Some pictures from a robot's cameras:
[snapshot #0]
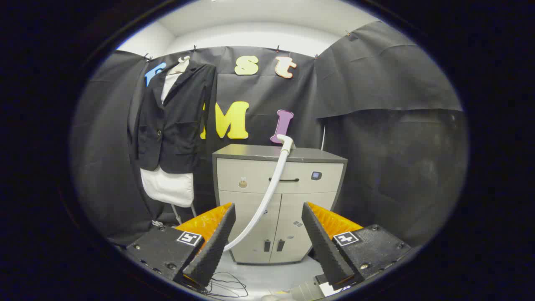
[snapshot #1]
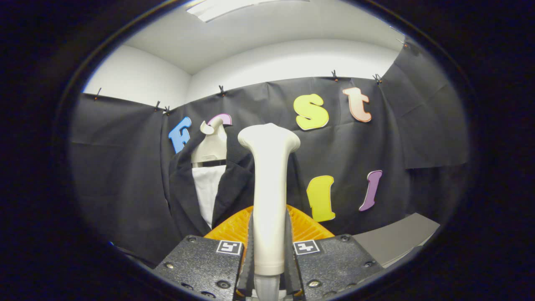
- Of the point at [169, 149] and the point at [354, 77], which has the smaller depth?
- the point at [354, 77]
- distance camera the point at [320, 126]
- 73.4 cm
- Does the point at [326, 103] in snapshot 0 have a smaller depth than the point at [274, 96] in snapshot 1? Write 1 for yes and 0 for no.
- 0
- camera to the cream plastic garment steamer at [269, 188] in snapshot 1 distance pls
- 12.0 cm
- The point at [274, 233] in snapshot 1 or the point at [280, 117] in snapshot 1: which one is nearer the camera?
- the point at [274, 233] in snapshot 1
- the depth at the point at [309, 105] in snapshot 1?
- 77.0 cm
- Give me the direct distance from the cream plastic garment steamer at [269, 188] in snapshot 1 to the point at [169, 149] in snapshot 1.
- 114.9 cm
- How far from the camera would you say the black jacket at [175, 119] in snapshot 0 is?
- 52.5 cm
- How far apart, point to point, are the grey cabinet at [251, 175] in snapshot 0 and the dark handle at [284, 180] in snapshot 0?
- 14.2 cm
